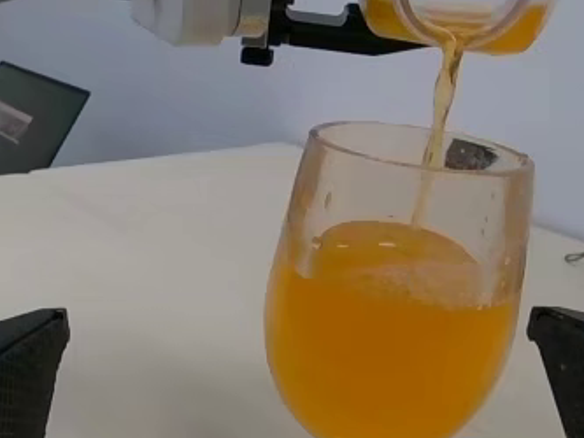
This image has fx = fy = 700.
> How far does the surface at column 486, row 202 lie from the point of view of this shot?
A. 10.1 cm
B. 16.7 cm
B. 16.7 cm
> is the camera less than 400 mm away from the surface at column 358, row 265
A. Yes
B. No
A. Yes
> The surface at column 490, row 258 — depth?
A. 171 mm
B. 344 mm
A. 171 mm
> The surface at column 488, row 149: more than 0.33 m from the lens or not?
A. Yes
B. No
B. No
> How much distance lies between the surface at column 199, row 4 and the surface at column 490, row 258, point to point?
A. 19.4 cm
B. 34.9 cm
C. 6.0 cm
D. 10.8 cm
D. 10.8 cm
